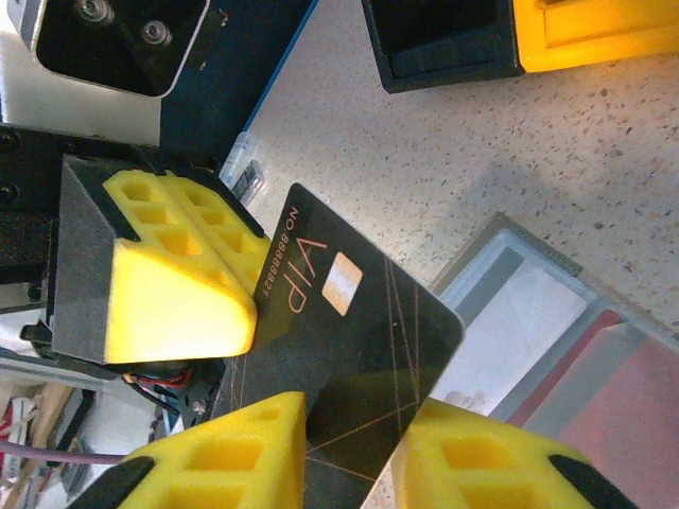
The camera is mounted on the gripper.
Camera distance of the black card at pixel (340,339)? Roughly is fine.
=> about 9 centimeters
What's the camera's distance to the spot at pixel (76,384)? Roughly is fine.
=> about 66 centimeters
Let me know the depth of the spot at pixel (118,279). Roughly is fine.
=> about 10 centimeters
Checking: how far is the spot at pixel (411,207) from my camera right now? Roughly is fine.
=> about 29 centimeters
